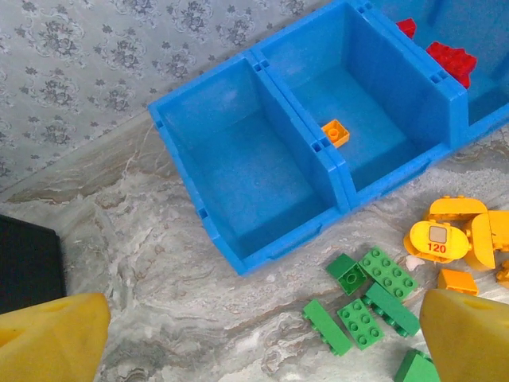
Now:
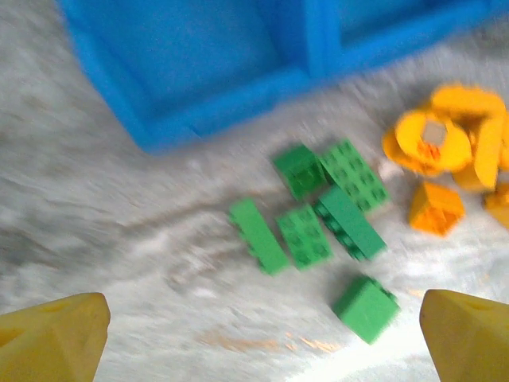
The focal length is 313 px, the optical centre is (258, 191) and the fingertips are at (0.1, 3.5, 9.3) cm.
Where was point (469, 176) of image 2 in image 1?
[475, 259]
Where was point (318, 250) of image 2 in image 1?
[372, 332]
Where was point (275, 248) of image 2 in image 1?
[340, 334]
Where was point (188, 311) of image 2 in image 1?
out of view
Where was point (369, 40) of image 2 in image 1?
[376, 183]
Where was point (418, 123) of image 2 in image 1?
[424, 228]
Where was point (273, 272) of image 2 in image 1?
[342, 354]
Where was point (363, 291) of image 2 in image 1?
[413, 362]
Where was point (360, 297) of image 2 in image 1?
[412, 367]
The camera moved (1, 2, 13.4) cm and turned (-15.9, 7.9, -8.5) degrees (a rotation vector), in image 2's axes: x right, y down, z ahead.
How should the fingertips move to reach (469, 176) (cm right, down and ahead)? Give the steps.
Match in image 1: (475, 259)
Lens distortion: small
Corrected for the turn = (475, 259) rotated by (15.9, -7.9, 8.5) degrees = (406, 194)
Shift in x = 406 − 469 = -63 px
Pixels from centre = 406 − 258 = 148 px
Depth = (focal length × move right − pixels from centre × move ahead) / shift = (313 × 1 − 148 × 13.4) / (-63) = (313 − 1983.2) / (-63) = -1670.2 / (-63) = 26.5 cm
Right of the camera ≈ 18.1 cm
Down from the camera ≈ -1.3 cm
From the fingertips = (right, down, depth) − fingertips = (18.1, -1.3, 26.5) − (0.1, 3.5, 9.3) = (18.0, -4.8, 17.2) cm
Between the fingers? no
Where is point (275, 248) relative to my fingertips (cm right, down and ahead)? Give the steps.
Match in image 1: (340, 334)
Lens distortion: small
Corrected for the turn = (340, 334) rotated by (15.9, -7.9, 8.5) degrees = (277, 243)
Shift in y = 243 − 248 = -5 px, too small to triangulate
Depth by eye ≈ 24.9 cm
Right of the camera = (x − centre x) × depth / focal length = (275 − 258) × 24.9 / 313 = 1.4 cm
Down from the camera = (y − centre y) × depth / focal length = (248 − 191) × 24.9 / 313 = 4.5 cm
From the fingertips = (right, down, depth) − fingertips = (1.4, 4.5, 24.9) − (0.1, 3.5, 9.3) = (1.3, 1.0, 15.6) cm
Between the fingers? no
